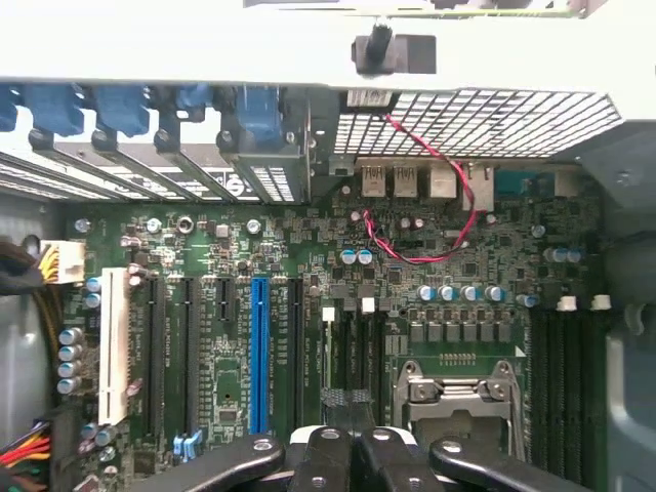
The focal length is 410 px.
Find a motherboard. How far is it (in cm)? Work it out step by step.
Position in the image: (272, 322)
Opposite edges: (68, 337), (598, 327)
Span in the image = sqrt((598 - 68)^2 + (337 - 327)^2) = 530 px
Physical span: about 30.9 cm
Depth = focal length * physical span / span in the image = 410 * 30.9 / 530 = 23.9 cm
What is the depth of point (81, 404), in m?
0.230
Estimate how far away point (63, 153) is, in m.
0.136
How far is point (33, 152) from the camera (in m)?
0.132
